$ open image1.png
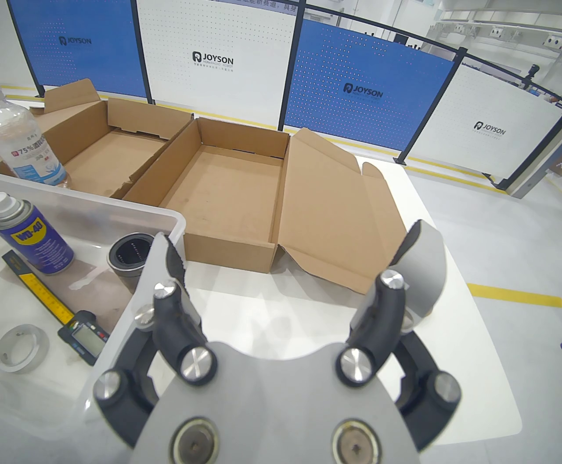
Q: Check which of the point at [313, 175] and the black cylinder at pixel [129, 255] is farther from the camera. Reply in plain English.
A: That would be the point at [313, 175].
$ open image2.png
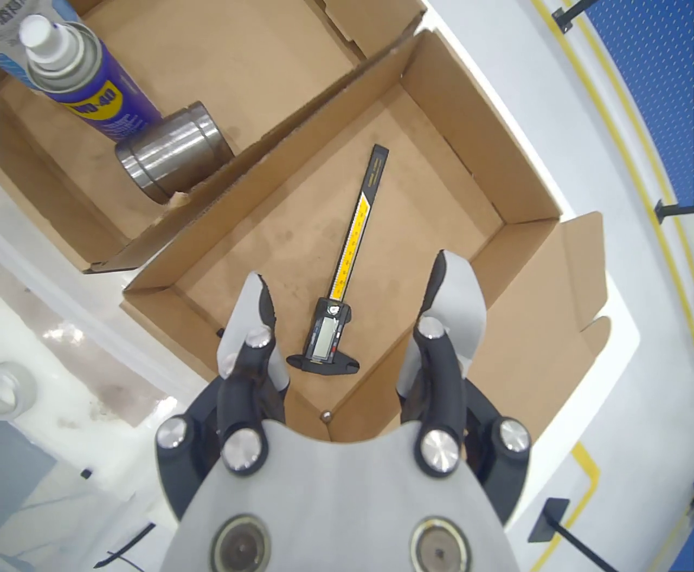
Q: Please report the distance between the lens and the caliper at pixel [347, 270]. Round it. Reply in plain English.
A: Close to 25 cm.
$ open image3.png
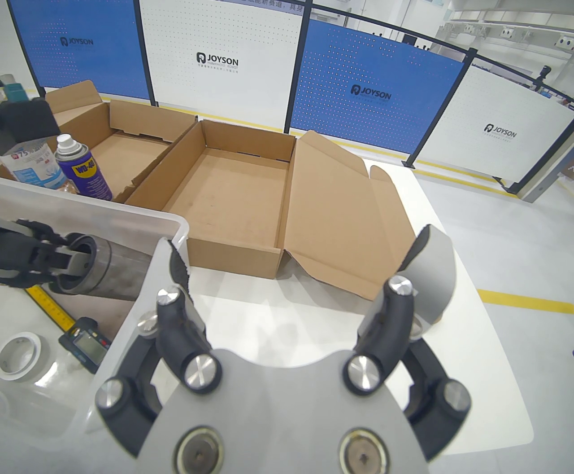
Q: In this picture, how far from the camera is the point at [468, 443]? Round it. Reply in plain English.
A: Approximately 21 cm.
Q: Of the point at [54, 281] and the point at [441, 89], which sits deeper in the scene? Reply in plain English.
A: The point at [441, 89] lies farther out.
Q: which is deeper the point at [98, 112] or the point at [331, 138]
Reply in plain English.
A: I think the point at [331, 138].
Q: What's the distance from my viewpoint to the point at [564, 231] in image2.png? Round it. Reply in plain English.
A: About 25 cm.
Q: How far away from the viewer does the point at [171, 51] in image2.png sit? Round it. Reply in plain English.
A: About 21 cm from the camera.
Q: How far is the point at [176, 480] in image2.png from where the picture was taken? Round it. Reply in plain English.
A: About 6 cm from the camera.
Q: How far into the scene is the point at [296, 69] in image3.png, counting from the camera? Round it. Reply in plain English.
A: 194 cm, roughly.
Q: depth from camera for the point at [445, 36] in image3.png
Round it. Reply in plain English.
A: Somewhere near 215 cm.
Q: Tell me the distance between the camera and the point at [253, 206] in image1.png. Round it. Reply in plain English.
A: Approximately 39 cm.
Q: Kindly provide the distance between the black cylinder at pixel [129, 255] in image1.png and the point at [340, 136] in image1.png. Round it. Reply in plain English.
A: roughly 254 cm
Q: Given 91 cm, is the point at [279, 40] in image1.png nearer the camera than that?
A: No.
